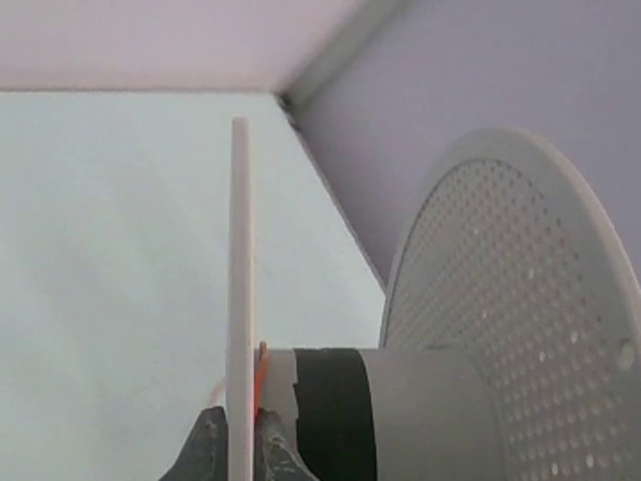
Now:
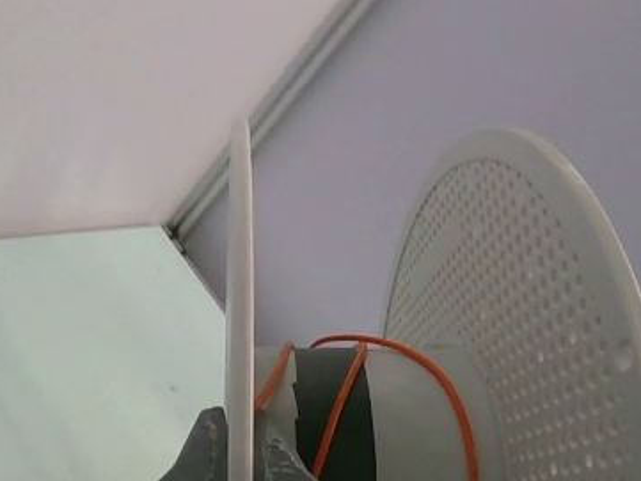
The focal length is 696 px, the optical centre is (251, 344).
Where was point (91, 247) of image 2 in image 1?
[194, 112]
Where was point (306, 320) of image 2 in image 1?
hidden
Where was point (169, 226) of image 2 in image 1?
[282, 95]
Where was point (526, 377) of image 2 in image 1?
moved
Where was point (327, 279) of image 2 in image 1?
hidden
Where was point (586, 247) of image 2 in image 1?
moved
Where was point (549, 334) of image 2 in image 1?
moved
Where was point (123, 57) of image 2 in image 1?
out of view
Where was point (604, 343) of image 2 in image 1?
moved
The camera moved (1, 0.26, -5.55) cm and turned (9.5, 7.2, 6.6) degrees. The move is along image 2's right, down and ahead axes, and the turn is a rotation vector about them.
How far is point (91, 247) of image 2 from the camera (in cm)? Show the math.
Same point in image 1: (194, 112)
Lens distortion: small
With the camera's turn undone = (194, 112) rotated by (-9.5, -7.2, -6.6) degrees = (89, 244)
Disparity in y = 244 - 247 = -3 px, too small to triangulate
Depth by eye ≈ 86.7 cm
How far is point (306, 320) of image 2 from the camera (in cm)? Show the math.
Same point in image 1: hidden, so can't triangulate
Depth by eye ≈ 97.3 cm
